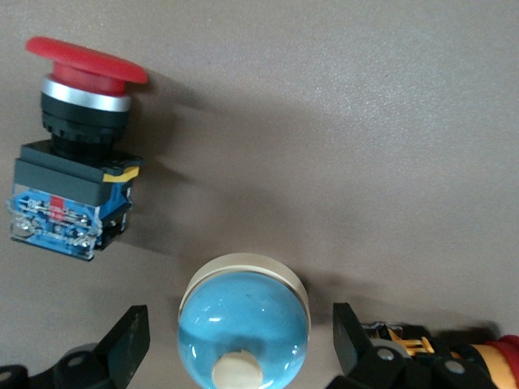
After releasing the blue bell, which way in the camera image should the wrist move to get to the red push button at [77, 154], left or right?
Left
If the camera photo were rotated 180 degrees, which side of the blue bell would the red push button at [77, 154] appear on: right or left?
Right
